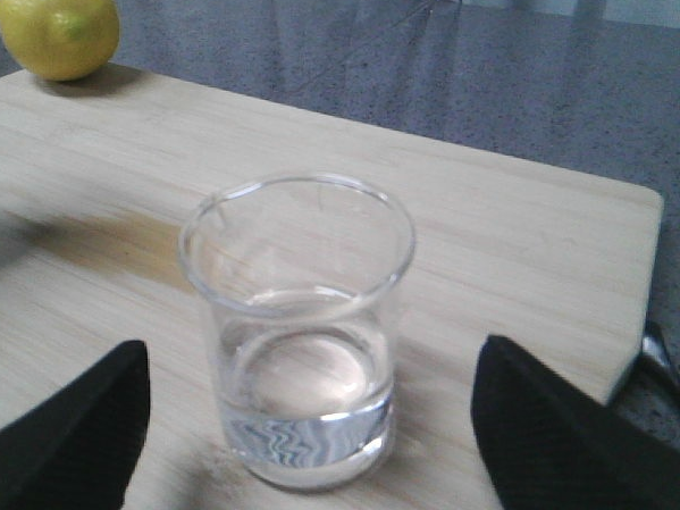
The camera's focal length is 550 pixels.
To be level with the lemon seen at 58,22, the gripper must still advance 8.8in.
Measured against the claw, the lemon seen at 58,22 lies left.
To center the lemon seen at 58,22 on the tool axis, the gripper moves 5.5in left and 2.6in up.
